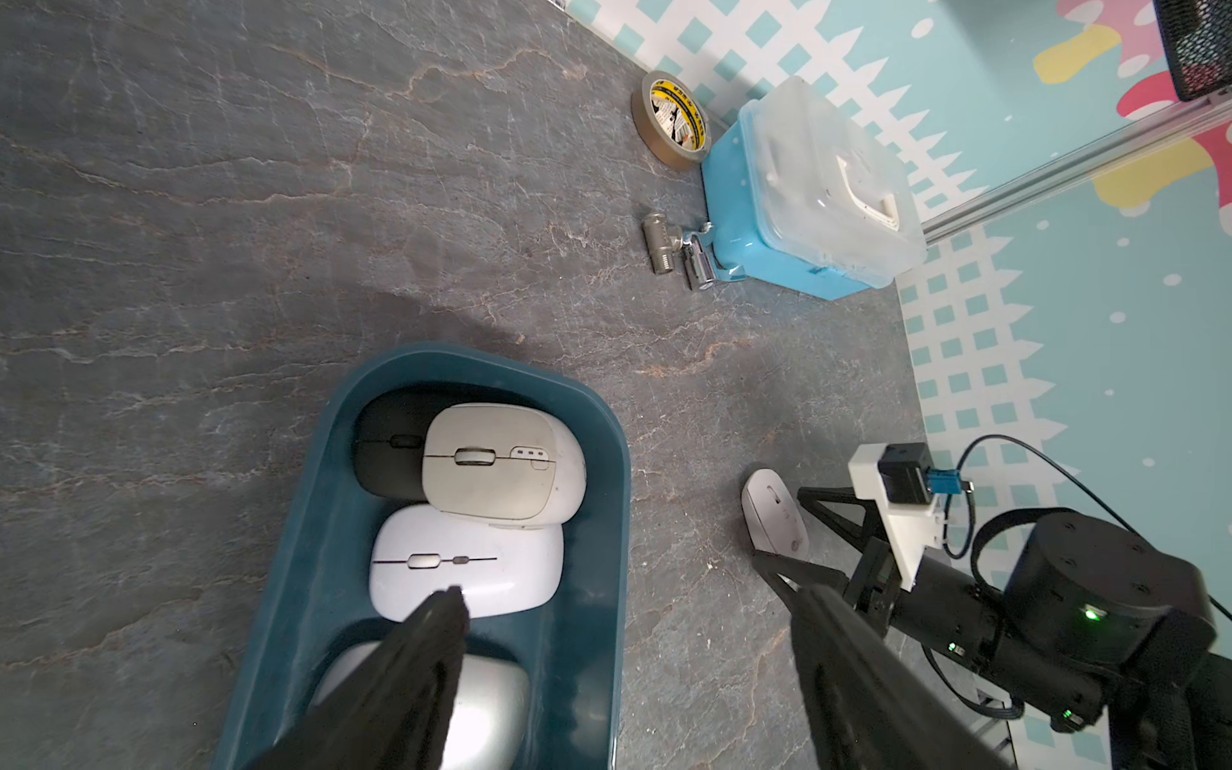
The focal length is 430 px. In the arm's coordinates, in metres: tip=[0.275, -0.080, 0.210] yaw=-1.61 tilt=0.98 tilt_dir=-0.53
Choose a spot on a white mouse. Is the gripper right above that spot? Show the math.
White mouse: at (434, 549)
Where the gripper would land: (422, 571)
Error right in the image: about -0.001 m
Error up in the image: about 0.012 m
Image right, in the arm's axes = (cos(yaw), sin(yaw)) = (cos(-1.61), sin(-1.61)) = (-0.039, -0.999)
Image up, in the arm's axes = (-sin(yaw), cos(yaw)) = (0.999, -0.039)
Move = error right * image right + error up * image up = -0.001 * (-0.039, -0.999) + 0.012 * (0.999, -0.039) = (0.012, 0.001) m
New position = tip + move = (0.275, -0.080) + (0.012, 0.001) = (0.287, -0.079) m
Distance to move = sqrt(0.012^2 + 0.001^2) = 0.012 m
Lined up (within 0.02 m)? 0.012 < 0.02, so yes
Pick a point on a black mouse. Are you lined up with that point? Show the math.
Black mouse: at (395, 418)
Where the gripper would land: (422, 571)
Error right in the image: about -0.031 m
Error up in the image: about 0.076 m
Image right, in the arm's axes = (cos(yaw), sin(yaw)) = (cos(-1.61), sin(-1.61)) = (-0.039, -0.999)
Image up, in the arm's axes = (-sin(yaw), cos(yaw)) = (0.999, -0.039)
Move = error right * image right + error up * image up = -0.031 * (-0.039, -0.999) + 0.076 * (0.999, -0.039) = (0.077, 0.028) m
New position = tip + move = (0.275, -0.080) + (0.077, 0.028) = (0.352, -0.052) m
Distance to move = sqrt(0.077^2 + 0.028^2) = 0.082 m
Lined up (within 0.02 m)? 0.082 >= 0.02, so no
